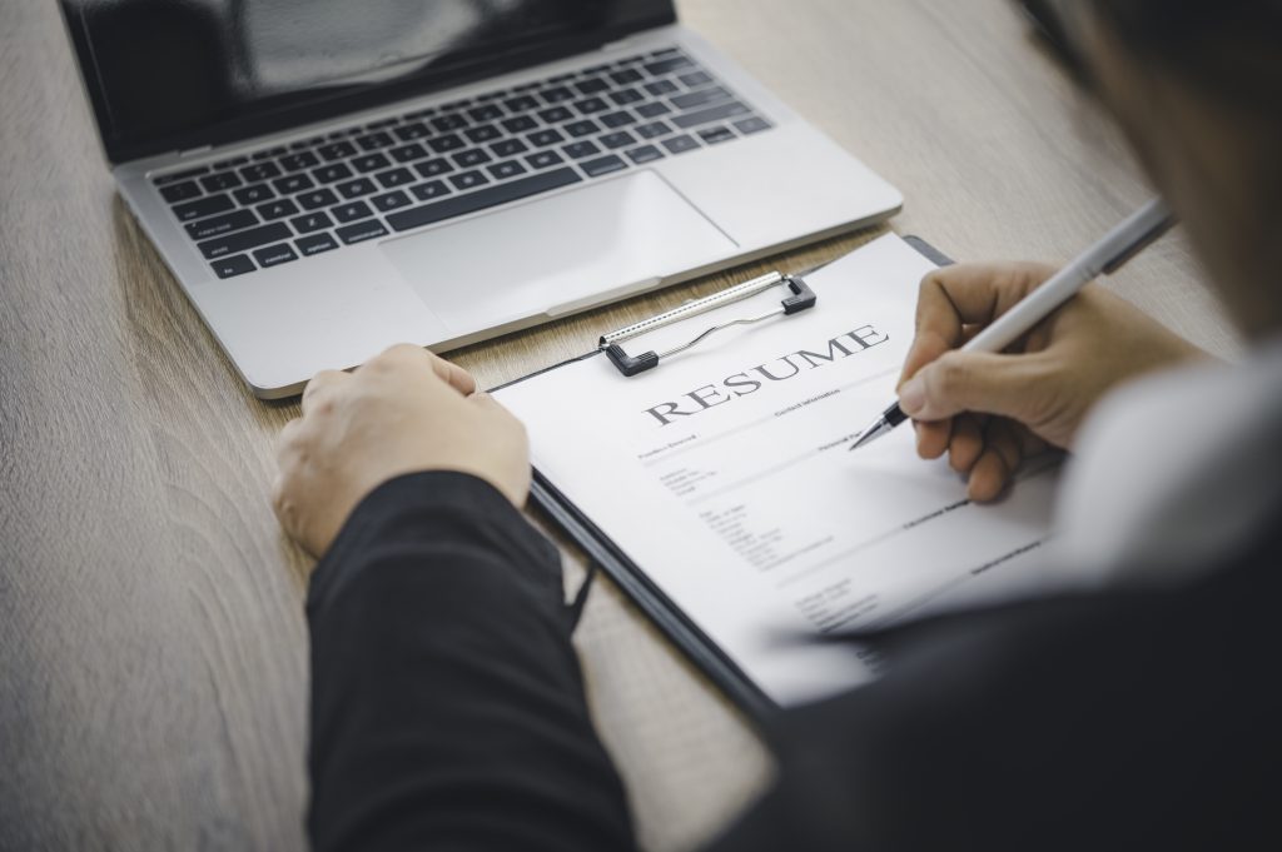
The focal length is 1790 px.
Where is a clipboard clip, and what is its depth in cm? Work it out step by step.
Position in the image: (702, 308)
Edge pixels: (605, 354), (805, 284)
Apparent size = sqrt((805 - 605)**2 + (354 - 284)**2) = 212 px
Real size ~ 9.1 cm
Distance from the camera = focal length * real size / apparent size = 1790 * 9.1 / 212 = 76.8 cm
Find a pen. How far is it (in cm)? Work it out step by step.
Position in the image: (1053, 294)
Edge pixels: (850, 447), (1168, 209)
Apparent size = sqrt((1168 - 850)**2 + (447 - 209)**2) = 397 px
Real size ~ 15.2 cm
Distance from the camera = focal length * real size / apparent size = 1790 * 15.2 / 397 = 68.5 cm
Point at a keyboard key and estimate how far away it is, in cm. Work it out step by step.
Position in the image: (482, 198)
Edge pixels: (387, 223), (577, 174)
Apparent size = sqrt((577 - 387)**2 + (223 - 174)**2) = 196 px
Real size ~ 9.1 cm
Distance from the camera = focal length * real size / apparent size = 1790 * 9.1 / 196 = 83.1 cm
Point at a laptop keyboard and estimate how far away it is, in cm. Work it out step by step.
Position in the image: (450, 160)
Edge pixels: (183, 227), (733, 94)
Apparent size = sqrt((733 - 183)**2 + (227 - 94)**2) = 566 px
Real size ~ 26.9 cm
Distance from the camera = focal length * real size / apparent size = 1790 * 26.9 / 566 = 85.1 cm
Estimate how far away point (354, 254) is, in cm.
79.3
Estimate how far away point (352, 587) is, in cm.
61.0
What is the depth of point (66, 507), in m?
0.690
